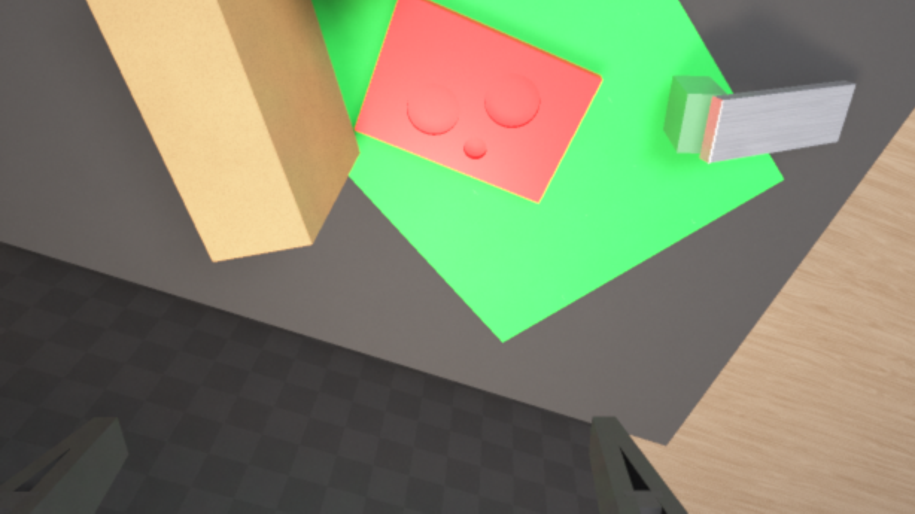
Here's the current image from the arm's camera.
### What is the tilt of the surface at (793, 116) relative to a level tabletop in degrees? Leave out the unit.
26

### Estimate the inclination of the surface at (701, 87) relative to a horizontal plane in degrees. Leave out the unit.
89

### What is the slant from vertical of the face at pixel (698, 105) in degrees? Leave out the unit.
90

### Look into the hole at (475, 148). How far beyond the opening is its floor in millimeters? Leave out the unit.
8

